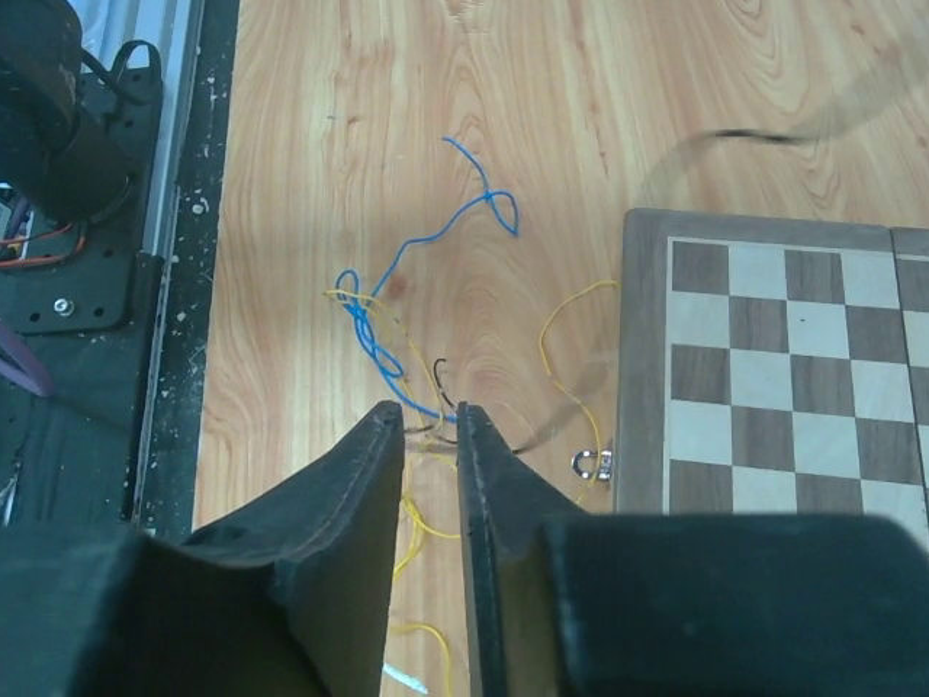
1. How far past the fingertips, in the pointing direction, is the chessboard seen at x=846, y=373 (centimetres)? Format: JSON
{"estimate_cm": 10.9}
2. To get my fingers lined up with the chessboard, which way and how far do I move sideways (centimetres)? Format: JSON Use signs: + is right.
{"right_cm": 20.5}
